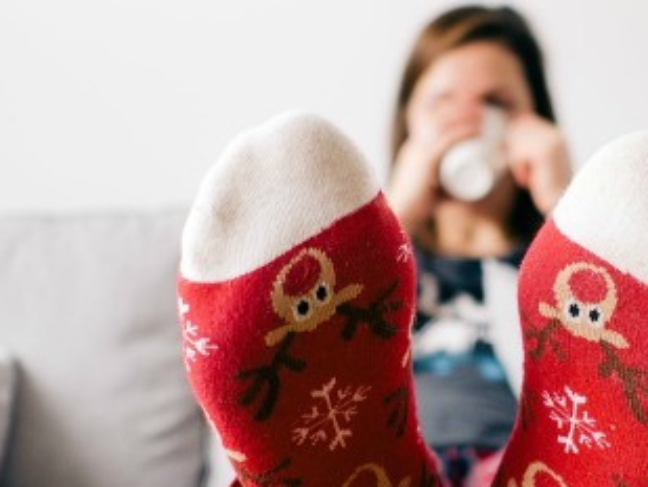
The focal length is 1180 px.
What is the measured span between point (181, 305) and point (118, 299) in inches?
28.0

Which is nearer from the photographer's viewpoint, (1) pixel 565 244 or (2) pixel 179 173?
(1) pixel 565 244

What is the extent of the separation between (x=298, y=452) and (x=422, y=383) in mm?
478

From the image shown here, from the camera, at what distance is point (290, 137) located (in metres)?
0.54

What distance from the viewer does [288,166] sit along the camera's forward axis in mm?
535

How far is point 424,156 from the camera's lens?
3.62ft

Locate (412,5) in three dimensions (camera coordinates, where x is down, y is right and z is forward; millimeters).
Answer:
(-299, 112, 1495)

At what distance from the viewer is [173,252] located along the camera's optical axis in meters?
1.25

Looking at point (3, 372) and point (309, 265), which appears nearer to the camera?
point (309, 265)

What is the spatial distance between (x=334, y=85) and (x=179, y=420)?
0.50 metres

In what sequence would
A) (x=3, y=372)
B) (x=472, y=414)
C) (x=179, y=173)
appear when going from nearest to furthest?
(x=472, y=414)
(x=3, y=372)
(x=179, y=173)

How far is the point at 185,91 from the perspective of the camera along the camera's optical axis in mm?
1535

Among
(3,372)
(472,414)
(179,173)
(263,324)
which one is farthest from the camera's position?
(179,173)

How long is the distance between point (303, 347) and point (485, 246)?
73 centimetres

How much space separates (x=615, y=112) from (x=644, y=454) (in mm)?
999

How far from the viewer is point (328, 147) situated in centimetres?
55

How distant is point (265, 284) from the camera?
509 millimetres

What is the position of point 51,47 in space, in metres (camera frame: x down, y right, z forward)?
(-0.25, -0.34, 1.58)

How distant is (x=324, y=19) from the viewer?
1.51 m

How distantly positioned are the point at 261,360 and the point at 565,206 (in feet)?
0.52

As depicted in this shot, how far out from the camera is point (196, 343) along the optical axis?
1.68ft

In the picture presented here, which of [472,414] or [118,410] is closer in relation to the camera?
[472,414]

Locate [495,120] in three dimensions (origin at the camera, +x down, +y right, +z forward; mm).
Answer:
(-119, 166, 1135)
